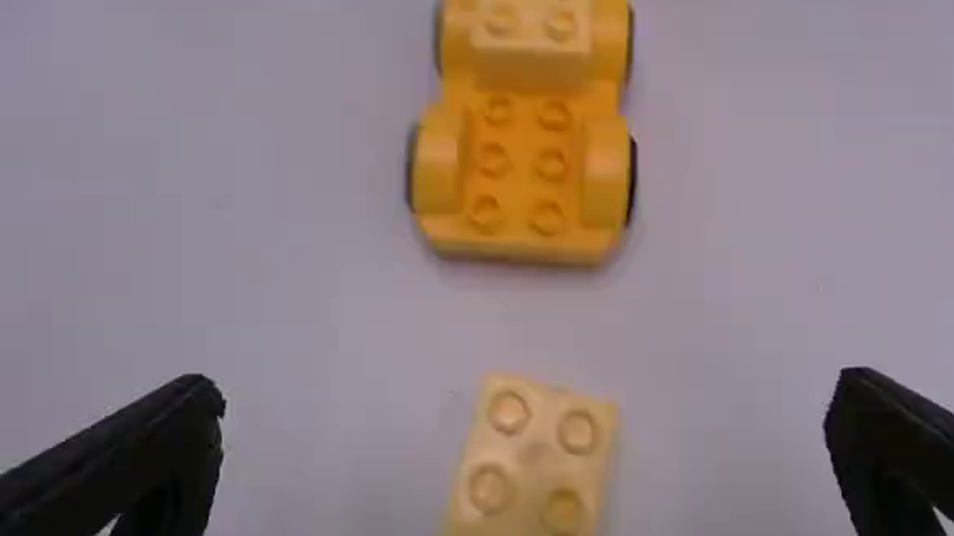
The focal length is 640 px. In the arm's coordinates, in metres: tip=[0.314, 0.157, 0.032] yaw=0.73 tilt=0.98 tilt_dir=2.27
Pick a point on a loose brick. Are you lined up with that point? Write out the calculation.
Loose brick: pixel (530, 470)
Where the gripper would land if it went straight down: (521, 454)
Gap right in the image ~ 0.002 m
Gap up in the image ~ -0.003 m
Image right, in the arm's axes = (cos(yaw), sin(yaw)) = (cos(0.73), sin(0.73)) = (0.745, 0.667)
Image up, in the arm's axes = (-sin(yaw), cos(yaw)) = (-0.667, 0.745)
Move = gap right * image right + gap up * image up = 0.002 * (0.745, 0.667) + (-0.003) * (-0.667, 0.745) = (0.003, -0.001) m
Target = tip + move = (0.314, 0.157) + (0.003, -0.001) = (0.317, 0.156) m
Length of the move = sqrt(0.003**2 + (-0.001)**2) = 0.003 m
Lined up (within 0.02 m)? 0.003 < 0.02, so yes
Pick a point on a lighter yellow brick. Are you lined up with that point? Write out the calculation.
Lighter yellow brick: pixel (534, 21)
Where the gripper would land if it went straight down: (521, 454)
Gap right in the image ~ 0.003 m
Gap up in the image ~ 0.109 m
Image right, in the arm's axes = (cos(yaw), sin(yaw)) = (cos(0.73), sin(0.73)) = (0.745, 0.667)
Image up, in the arm's axes = (-sin(yaw), cos(yaw)) = (-0.667, 0.745)
Move = gap right * image right + gap up * image up = 0.003 * (0.745, 0.667) + 0.109 * (-0.667, 0.745) = (-0.070, 0.083) m
Target = tip + move = (0.314, 0.157) + (-0.070, 0.083) = (0.244, 0.240) m
Length of the move = sqrt((-0.070)**2 + 0.083**2) = 0.109 m
Lined up (within 0.02 m)? 0.109 >= 0.02, so no
